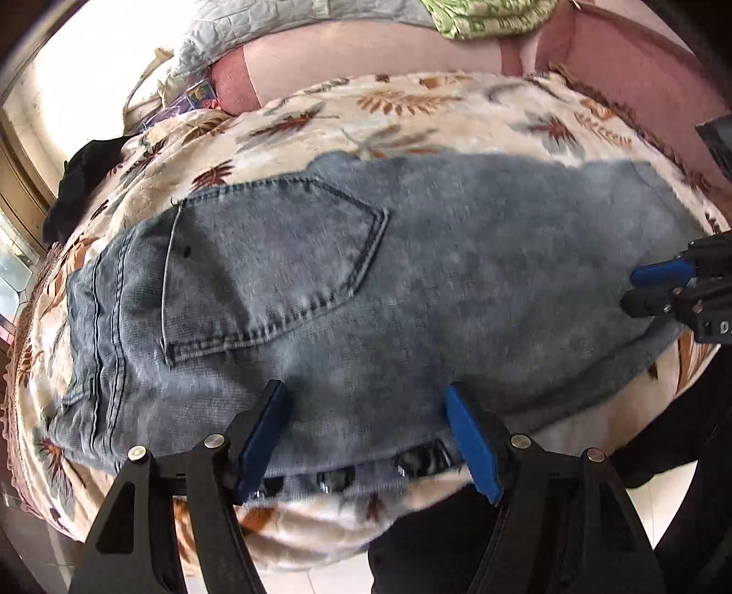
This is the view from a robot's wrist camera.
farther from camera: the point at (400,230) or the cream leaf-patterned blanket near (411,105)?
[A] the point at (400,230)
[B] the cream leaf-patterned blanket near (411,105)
[B] the cream leaf-patterned blanket near (411,105)
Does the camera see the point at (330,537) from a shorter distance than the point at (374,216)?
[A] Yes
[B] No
[A] Yes
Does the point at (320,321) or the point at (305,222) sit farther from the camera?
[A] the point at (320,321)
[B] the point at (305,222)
[B] the point at (305,222)
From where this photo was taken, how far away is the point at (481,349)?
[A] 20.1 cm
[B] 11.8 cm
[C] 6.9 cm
[B] 11.8 cm
